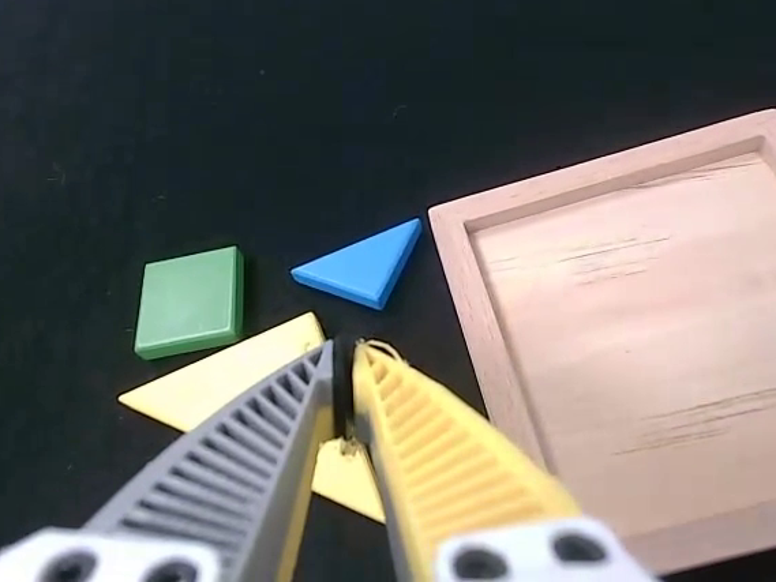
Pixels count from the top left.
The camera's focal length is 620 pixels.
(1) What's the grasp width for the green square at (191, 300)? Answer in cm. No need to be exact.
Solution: 4 cm
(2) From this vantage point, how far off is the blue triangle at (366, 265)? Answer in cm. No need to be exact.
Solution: 20 cm
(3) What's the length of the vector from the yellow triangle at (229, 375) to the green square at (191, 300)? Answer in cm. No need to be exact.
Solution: 3 cm
